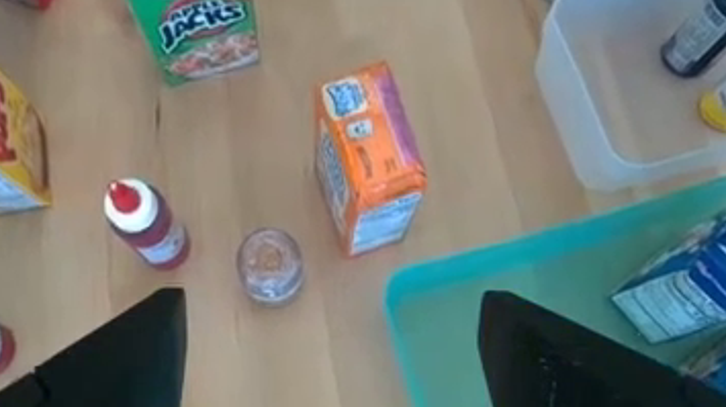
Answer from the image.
In this picture, how far from the camera is pixel <579, 144>? Use cm.

46 centimeters

Is pixel <399, 369> at less than 100 centimeters from the camera? (yes/no)

yes

Where along the depth axis is pixel <473, 240>, counting from the camera? Use cm.

46 centimeters

Next, the distance between pixel <457, 289> and pixel <579, 144>. Use cm.

12 centimeters

From the camera, how far is pixel <301, 275>? Use cm.

41 centimeters

What's the distance to pixel <608, 295> from the camera position? Use cm.

45 centimeters

